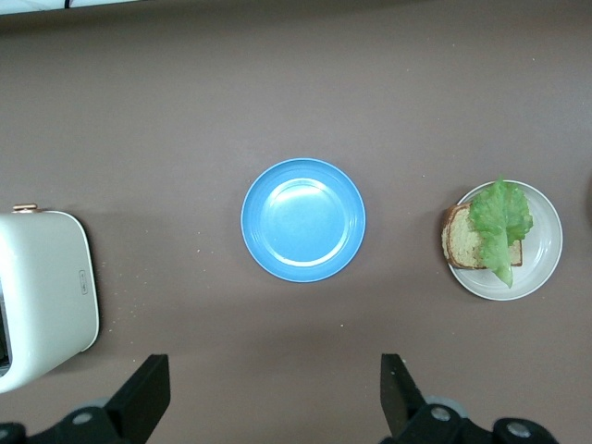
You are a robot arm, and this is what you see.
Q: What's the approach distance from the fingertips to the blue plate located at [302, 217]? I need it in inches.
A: 17.0 in.
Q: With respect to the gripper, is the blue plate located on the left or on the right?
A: Right.
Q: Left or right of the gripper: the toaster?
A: Left.
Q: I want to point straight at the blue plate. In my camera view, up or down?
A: Up.
